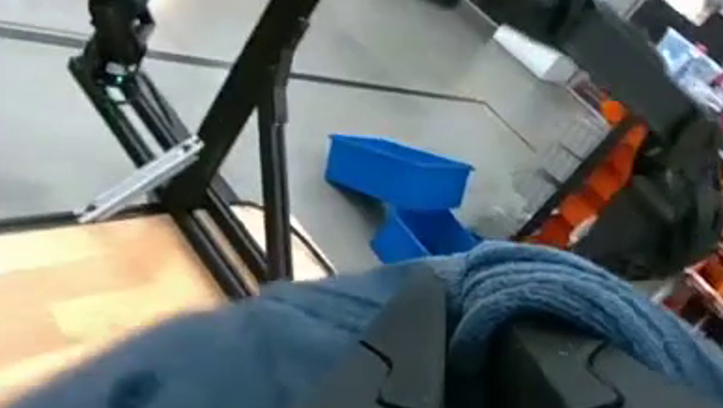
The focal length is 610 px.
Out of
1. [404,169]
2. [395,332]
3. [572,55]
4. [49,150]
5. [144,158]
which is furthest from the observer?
[404,169]

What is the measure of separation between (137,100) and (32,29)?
1736 millimetres

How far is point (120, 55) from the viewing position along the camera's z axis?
81.6 centimetres

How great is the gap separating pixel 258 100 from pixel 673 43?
245.4cm

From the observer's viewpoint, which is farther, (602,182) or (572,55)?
(602,182)

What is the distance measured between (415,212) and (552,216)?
617mm

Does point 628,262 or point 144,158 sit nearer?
point 628,262

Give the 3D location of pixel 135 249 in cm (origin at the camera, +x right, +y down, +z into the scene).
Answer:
(-25.0, 5.0, 68.3)

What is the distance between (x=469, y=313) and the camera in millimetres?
86

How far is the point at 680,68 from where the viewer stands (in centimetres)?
248.5

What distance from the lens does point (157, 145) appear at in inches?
32.71

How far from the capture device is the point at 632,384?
0.062 metres

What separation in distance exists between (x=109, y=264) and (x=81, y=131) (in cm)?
154.4

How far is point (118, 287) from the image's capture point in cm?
63.2

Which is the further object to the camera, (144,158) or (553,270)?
(144,158)

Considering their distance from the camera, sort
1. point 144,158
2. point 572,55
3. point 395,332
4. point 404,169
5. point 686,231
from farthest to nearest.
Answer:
point 404,169 → point 144,158 → point 686,231 → point 572,55 → point 395,332

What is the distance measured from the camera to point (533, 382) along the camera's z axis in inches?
2.67

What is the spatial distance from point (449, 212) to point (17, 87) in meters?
1.734

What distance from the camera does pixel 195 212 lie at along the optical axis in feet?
2.501

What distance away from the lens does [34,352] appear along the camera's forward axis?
20.88 inches

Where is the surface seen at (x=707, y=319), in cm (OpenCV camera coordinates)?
(117.1, 38.9, 197.1)

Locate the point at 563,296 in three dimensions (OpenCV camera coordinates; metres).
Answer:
(0.027, 0.012, 0.080)

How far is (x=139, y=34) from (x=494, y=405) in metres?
0.824
